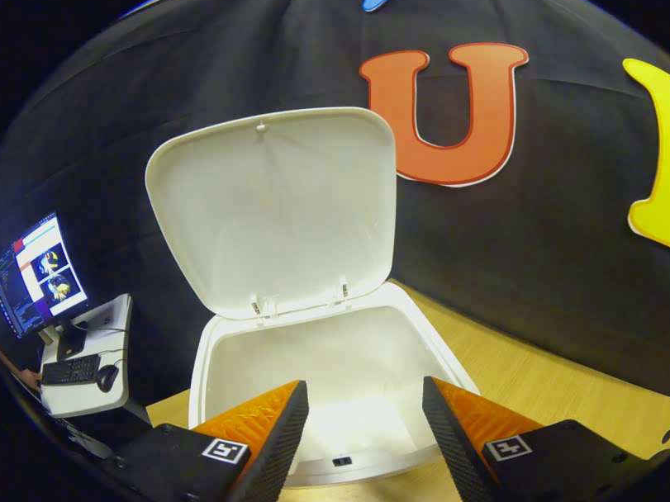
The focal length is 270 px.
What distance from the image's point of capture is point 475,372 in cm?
39.3

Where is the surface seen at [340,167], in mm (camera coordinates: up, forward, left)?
(74, 197, -3)

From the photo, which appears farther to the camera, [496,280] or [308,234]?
[496,280]

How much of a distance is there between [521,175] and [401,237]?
1.010 feet

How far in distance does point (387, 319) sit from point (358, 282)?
5.3 cm

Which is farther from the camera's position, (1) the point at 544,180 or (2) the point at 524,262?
(2) the point at 524,262

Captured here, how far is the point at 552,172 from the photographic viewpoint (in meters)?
0.257

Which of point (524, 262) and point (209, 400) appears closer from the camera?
point (209, 400)

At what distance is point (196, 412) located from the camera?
0.460ft

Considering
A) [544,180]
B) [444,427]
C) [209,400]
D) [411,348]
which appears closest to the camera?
[444,427]

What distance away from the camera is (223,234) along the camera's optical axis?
20.5cm

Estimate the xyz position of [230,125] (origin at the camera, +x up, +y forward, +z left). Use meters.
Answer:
(0.101, 0.158, 0.076)

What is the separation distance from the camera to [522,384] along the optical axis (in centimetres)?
33.3

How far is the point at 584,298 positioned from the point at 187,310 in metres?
1.159

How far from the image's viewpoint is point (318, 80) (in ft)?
1.853

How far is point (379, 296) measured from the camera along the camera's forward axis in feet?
0.841

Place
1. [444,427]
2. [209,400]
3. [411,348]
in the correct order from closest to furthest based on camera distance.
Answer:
[444,427]
[209,400]
[411,348]

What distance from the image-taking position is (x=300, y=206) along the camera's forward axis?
0.208 metres

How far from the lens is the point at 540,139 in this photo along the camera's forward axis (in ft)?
0.825

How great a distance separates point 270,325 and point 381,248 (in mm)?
136

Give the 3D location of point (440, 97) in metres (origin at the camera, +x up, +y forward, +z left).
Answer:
(0.309, 0.362, -0.172)

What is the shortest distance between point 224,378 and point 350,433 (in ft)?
0.840

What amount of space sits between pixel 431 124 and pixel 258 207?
373 mm
